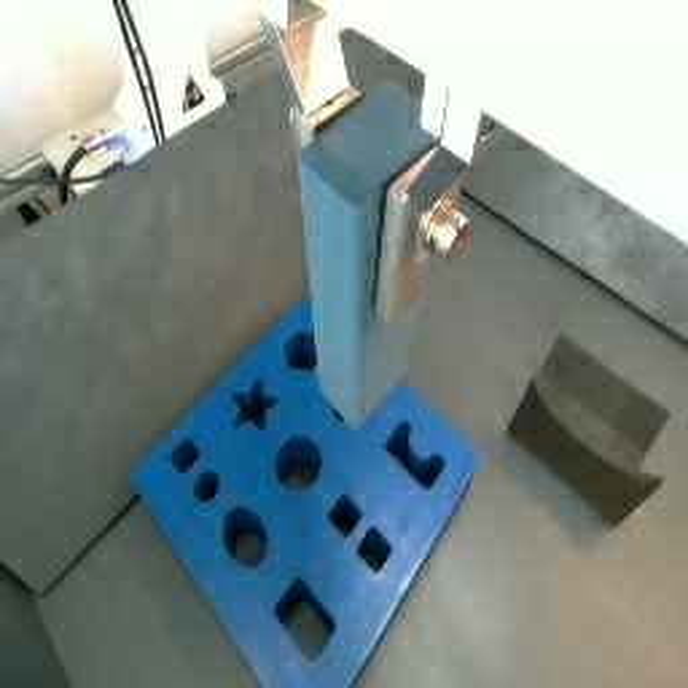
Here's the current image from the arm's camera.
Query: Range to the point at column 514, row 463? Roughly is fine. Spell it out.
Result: Four hundred thirty-nine millimetres
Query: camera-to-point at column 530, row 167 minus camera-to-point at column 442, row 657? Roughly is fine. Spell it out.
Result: Two hundred thirty-six millimetres
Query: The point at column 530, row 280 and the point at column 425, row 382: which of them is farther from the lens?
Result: The point at column 530, row 280
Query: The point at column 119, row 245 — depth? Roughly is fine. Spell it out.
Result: Three hundred ninety-nine millimetres
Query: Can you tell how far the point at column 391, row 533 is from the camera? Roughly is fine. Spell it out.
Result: Three hundred fifty-four millimetres
